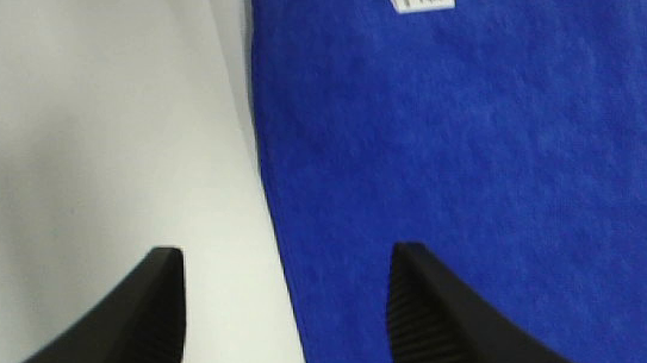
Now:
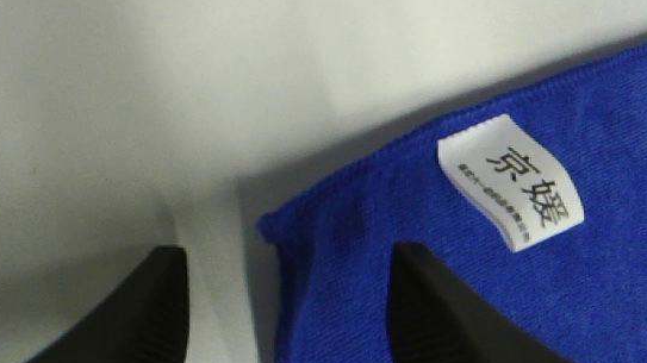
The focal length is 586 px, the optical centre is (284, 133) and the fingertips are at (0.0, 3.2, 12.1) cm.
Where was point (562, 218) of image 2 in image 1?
[436, 0]
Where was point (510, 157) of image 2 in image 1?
out of view
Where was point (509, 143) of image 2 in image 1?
out of view
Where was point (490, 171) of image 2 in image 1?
out of view
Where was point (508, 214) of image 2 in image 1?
out of view
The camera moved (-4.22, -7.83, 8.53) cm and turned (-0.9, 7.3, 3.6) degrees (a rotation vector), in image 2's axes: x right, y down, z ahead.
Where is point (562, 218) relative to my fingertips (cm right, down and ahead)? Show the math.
Match in image 1: (436, 0)
Lens distortion: small
Without the rotation = (436, 0) rotated by (0.9, -7.3, -3.6) degrees = (350, -13)
Parallax in y = -13 - 218 = -231 px
Pixels from centre = -13 - 133 = -146 px
Depth = (focal length · move down - pixels from centre · move ahead) / parallax = (586 · (-7.83) - (-146) · 8.53) / (-231) = (-4588.38 - (-1245.38)) / (-231) = -3343 / (-231) = 14.5 cm
Right of the camera = (x - centre x) · depth / focal length = (562 - 284) · 14.5 / 586 = 6.9 cm
Down from the camera = (y - centre y) · depth / focal length = (218 - 133) · 14.5 / 586 = 2.1 cm
Offset = (right, down, depth) - fingertips = (6.9, 2.1, 14.5) - (0.0, 3.2, 12.1) = (6.9, -1.1, 2.4) cm
Would the fingertips close on that exact spot? no
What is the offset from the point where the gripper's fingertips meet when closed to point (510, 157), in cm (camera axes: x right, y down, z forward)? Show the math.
Match in image 1: out of view, so can't triangulate
Depth ≈ 15.2 cm
Right of the camera = (x - centre x) · depth / focal length = (510 - 284) · 15.2 / 586 = 5.9 cm
Down from the camera = (y - centre y) · depth / focal length = (157 - 133) · 15.2 / 586 = 0.6 cm
Offset = (right, down, depth) - fingertips = (5.9, 0.6, 15.2) - (0.0, 3.2, 12.1) = (5.9, -2.6, 3.1) cm
Would the fingertips close on that exact spot? no
